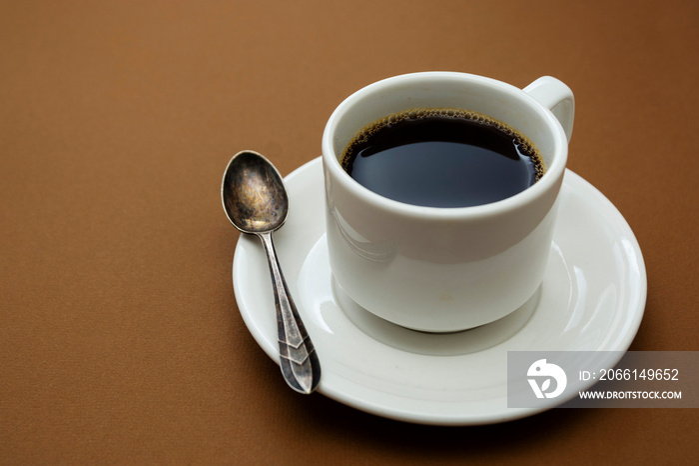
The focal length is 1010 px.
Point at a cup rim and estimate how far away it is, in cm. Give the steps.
Position in the image: (445, 211)
Edge pixels: (322, 145), (565, 157)
Size in the image = sqrt((565 - 322)^2 + (157 - 145)^2) = 243 px
Actual size ≈ 7.8 cm
Depth = focal length * actual size / size in the image = 1010 * 7.8 / 243 = 32.4 cm
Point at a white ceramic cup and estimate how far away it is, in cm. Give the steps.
Position in the image: (436, 238)
Edge pixels: (380, 316), (540, 78)
Size in the image = sqrt((540 - 380)^2 + (316 - 78)^2) = 287 px
Actual size ≈ 9.4 cm
Depth = focal length * actual size / size in the image = 1010 * 9.4 / 287 = 33.1 cm
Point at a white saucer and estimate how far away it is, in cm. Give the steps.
Position in the image: (463, 358)
Edge pixels: (248, 322), (643, 307)
Size in the image = sqrt((643 - 248)^2 + (322 - 307)^2) = 395 px
Actual size ≈ 13.8 cm
Depth = focal length * actual size / size in the image = 1010 * 13.8 / 395 = 35.3 cm
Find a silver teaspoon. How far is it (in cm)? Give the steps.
Position in the image: (263, 218)
Edge pixels: (243, 152), (309, 392)
Size in the image = sqrt((309 - 243)^2 + (392 - 152)^2) = 249 px
Actual size ≈ 9.7 cm
Depth = focal length * actual size / size in the image = 1010 * 9.7 / 249 = 39.3 cm
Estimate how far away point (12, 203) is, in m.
0.440
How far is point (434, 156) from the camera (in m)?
0.367
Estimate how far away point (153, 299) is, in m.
0.393
